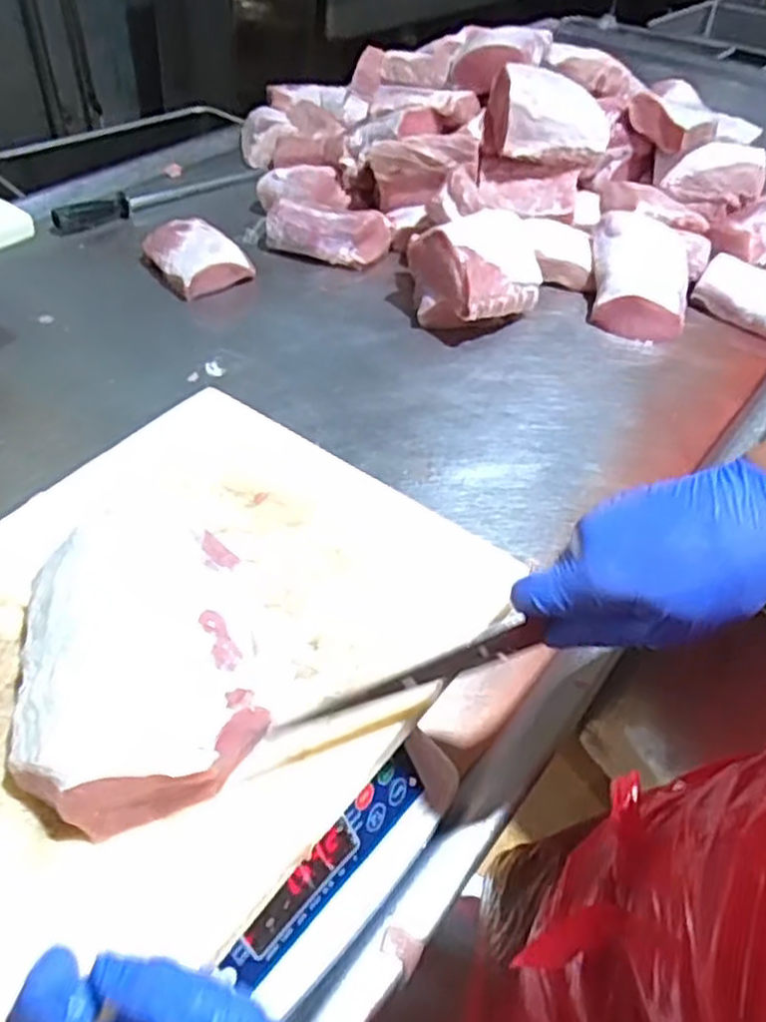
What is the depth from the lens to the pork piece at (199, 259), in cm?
109.2
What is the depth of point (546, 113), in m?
1.07
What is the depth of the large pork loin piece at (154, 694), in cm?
40.9
